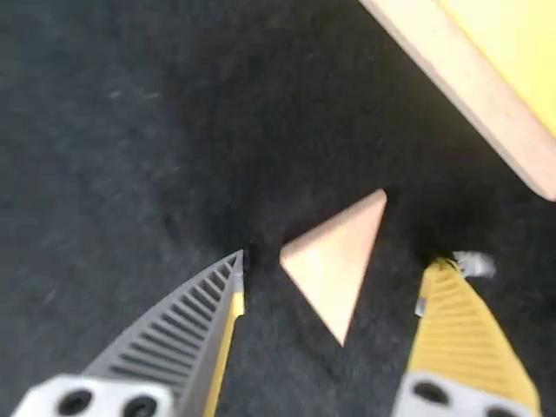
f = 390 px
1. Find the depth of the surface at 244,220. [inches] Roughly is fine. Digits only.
5
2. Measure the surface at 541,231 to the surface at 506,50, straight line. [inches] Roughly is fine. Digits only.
2
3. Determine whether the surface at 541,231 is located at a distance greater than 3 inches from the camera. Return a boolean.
True
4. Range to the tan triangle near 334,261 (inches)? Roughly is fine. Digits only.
4
